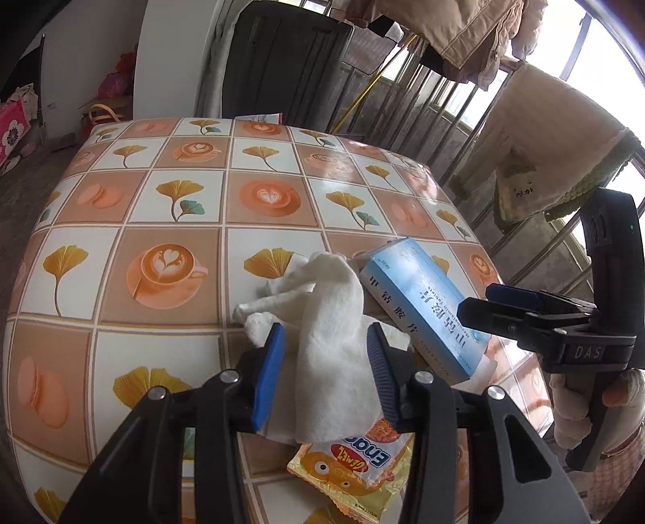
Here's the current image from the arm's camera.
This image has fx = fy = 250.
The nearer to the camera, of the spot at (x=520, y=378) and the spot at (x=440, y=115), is the spot at (x=520, y=378).
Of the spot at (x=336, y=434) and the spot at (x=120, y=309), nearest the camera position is the spot at (x=336, y=434).
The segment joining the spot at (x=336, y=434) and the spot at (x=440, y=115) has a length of 145.2 centimetres.
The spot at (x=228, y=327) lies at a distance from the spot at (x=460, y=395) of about 14.2 centimetres.
